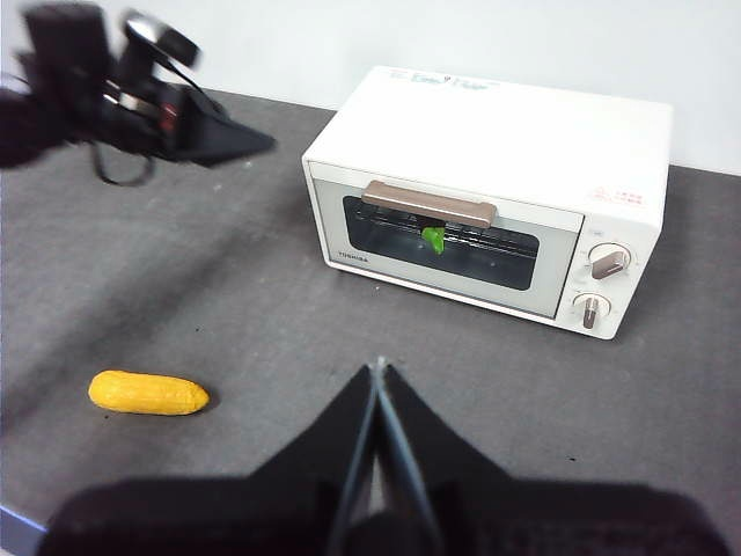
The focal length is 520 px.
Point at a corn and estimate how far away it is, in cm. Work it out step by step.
Pixel: (117, 390)
Edges: (90, 387), (208, 402)
Apparent size = sqrt((208 - 90)^2 + (402 - 387)^2) = 119 px
Physical size: about 12.7 cm
Distance from the camera = focal length * physical size / apparent size = 520 * 12.7 / 119 = 55.5 cm
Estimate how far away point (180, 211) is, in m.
0.815
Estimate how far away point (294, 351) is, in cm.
63.2
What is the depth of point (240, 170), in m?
0.874
